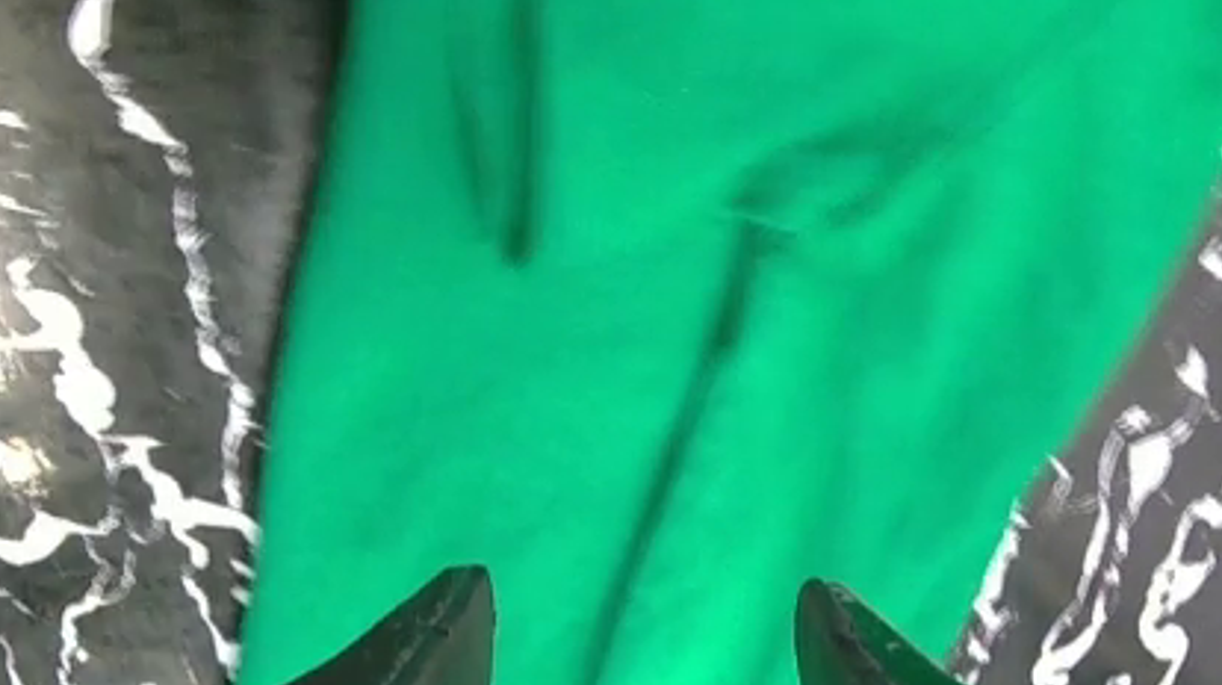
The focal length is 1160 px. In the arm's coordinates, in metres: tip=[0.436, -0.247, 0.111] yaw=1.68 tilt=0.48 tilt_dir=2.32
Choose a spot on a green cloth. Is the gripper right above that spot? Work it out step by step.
Green cloth: at (804, 72)
Going straight down, the gripper lands at: (485, 328)
Offset right in the image: about 0.067 m
Offset up in the image: about 0.037 m
Image right, in the arm's axes = (cos(yaw), sin(yaw)) = (cos(1.68), sin(1.68)) = (-0.109, 0.994)
Image up, in the arm's axes = (-sin(yaw), cos(yaw)) = (-0.994, -0.109)
Move = offset right * image right + offset up * image up = 0.067 * (-0.109, 0.994) + 0.037 * (-0.994, -0.109) = (-0.044, 0.063) m
Target = tip + move = (0.436, -0.247) + (-0.044, 0.063) = (0.392, -0.184) m
Distance to move = sqrt((-0.044)^2 + 0.063^2) = 0.077 m
Lined up (within 0.02 m)? 0.077 >= 0.02, so no
